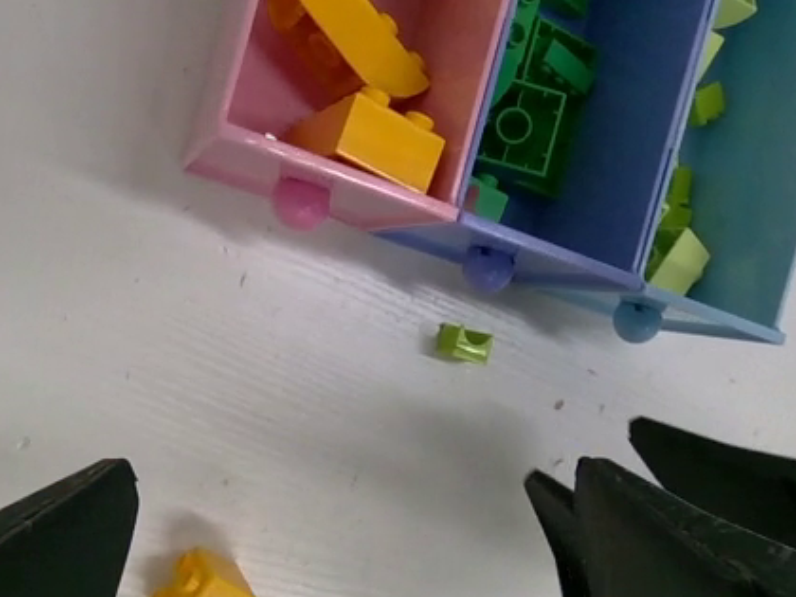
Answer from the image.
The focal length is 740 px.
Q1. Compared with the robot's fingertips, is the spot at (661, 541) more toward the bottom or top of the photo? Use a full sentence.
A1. The spot at (661, 541) is closer to the bottom edge than the robot's fingertips.

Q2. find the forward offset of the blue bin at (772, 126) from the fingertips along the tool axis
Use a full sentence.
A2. Only counting the approach direction, the blue bin at (772, 126) is forward of the fingertip plane by 196 mm.

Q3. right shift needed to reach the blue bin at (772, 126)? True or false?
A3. True.

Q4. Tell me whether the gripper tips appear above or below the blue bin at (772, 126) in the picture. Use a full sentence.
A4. The gripper tips appear below the blue bin at (772, 126) in the picture.

